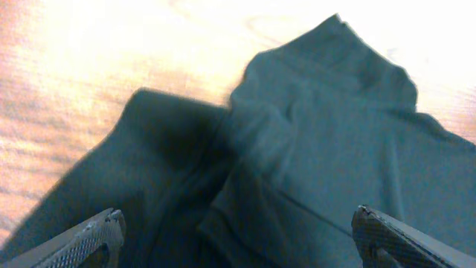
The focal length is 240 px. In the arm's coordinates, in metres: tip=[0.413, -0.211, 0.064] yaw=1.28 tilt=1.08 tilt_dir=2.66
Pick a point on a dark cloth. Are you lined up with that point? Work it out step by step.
Dark cloth: pixel (236, 183)
Where the gripper would land if lowered straight down: (200, 247)
Error right in the image ≈ 0.022 m
Error up in the image ≈ 0.044 m
Image right, in the arm's axes = (cos(yaw), sin(yaw)) = (cos(1.28), sin(1.28)) = (0.287, 0.958)
Image up, in the arm's axes = (-sin(yaw), cos(yaw)) = (-0.958, 0.287)
Move = error right * image right + error up * image up = 0.022 * (0.287, 0.958) + 0.044 * (-0.958, 0.287) = (-0.036, 0.034) m
Target = tip + move = (0.413, -0.211) + (-0.036, 0.034) = (0.377, -0.177) m
Length of the move = sqrt((-0.036)^2 + 0.034^2) = 0.050 m
Lined up (within 0.02 m)? 0.050 >= 0.02, so no
